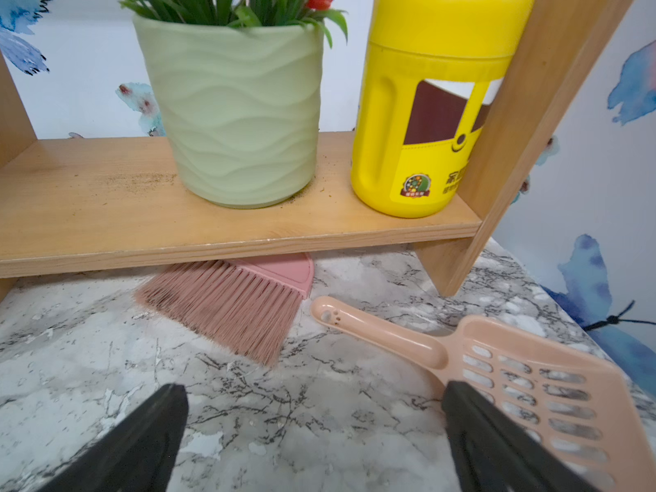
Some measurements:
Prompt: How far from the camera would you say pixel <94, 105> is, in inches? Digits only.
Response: 14.1

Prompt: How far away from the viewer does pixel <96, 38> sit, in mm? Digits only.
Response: 321

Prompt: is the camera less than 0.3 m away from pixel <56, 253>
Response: yes

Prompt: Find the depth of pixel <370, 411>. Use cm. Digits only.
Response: 17.3

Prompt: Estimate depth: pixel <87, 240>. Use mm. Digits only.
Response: 147

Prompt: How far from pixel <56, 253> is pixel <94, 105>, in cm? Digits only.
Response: 34.2

